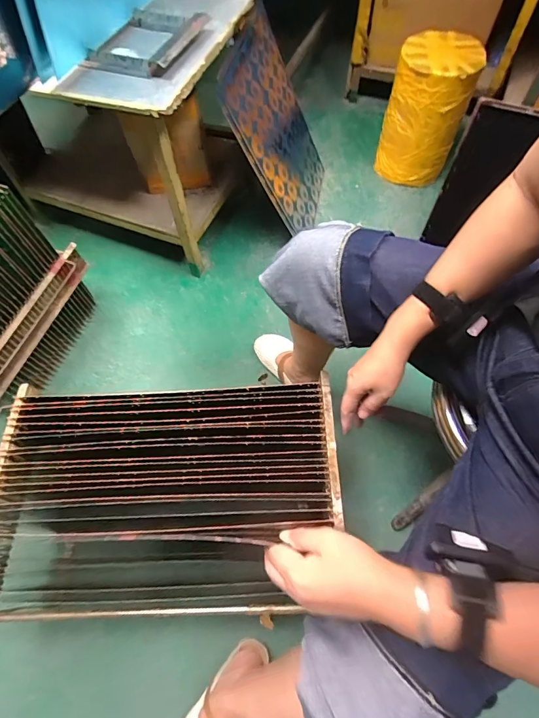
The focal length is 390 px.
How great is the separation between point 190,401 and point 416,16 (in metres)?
1.66

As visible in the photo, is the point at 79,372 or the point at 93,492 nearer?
the point at 93,492

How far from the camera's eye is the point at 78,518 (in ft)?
2.03

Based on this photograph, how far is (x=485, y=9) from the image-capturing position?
145.8cm

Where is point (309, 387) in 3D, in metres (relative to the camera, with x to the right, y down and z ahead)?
(0.073, 0.052, 0.715)

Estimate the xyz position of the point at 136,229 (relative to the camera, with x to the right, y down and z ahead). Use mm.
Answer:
(-358, -350, 1044)

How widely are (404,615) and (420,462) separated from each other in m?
0.61

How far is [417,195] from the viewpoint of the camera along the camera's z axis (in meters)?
1.25

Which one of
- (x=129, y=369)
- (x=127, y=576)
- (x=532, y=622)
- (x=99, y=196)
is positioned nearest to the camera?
(x=532, y=622)

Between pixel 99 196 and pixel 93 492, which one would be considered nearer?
pixel 93 492

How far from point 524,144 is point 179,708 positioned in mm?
1117

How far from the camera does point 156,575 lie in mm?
584

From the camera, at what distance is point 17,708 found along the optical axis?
69.8 centimetres

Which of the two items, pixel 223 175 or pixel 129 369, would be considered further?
pixel 223 175

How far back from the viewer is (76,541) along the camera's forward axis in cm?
60.6

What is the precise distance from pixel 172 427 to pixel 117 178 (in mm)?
771

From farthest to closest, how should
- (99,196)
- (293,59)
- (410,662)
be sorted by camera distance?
(293,59) → (99,196) → (410,662)

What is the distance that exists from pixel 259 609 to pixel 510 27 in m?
1.78

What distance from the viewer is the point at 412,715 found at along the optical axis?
35.7 cm

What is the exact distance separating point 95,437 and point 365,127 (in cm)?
142.7

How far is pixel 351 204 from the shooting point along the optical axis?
1.25 m

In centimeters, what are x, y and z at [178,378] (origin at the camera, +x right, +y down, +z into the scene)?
(-23.3, 5.1, 99.5)

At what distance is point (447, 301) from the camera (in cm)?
43.3
